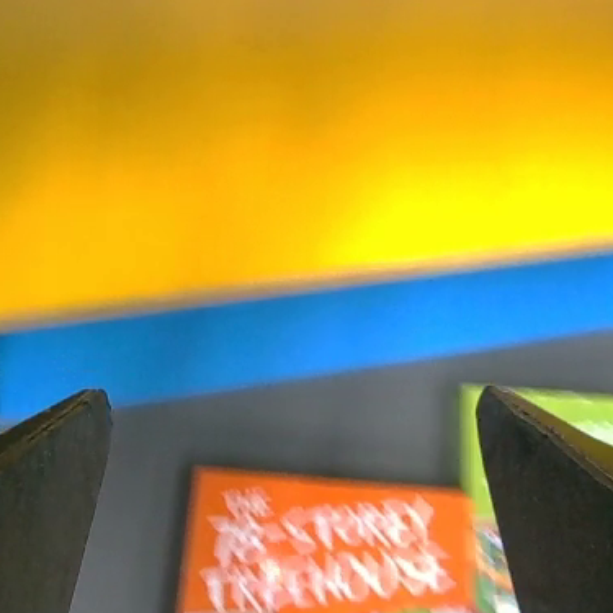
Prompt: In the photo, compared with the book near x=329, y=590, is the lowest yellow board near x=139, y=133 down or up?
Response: up

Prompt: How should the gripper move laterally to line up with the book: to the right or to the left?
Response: right

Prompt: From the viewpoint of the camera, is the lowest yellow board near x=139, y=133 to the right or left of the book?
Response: left

